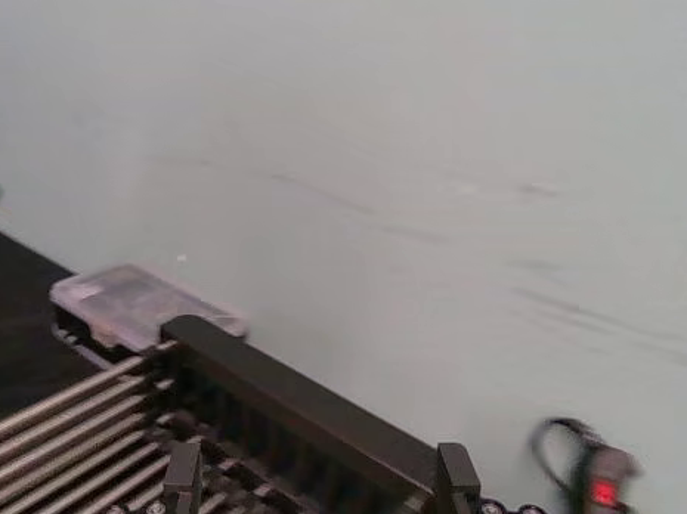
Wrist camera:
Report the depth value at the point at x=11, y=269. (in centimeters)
61.2 centimeters
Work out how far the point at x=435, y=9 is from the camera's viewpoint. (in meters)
0.343 meters
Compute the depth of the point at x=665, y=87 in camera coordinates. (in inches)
11.5 inches
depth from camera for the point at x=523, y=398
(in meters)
0.370 meters
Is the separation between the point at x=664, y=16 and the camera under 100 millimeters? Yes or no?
No
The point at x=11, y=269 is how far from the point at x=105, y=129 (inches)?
8.2 inches
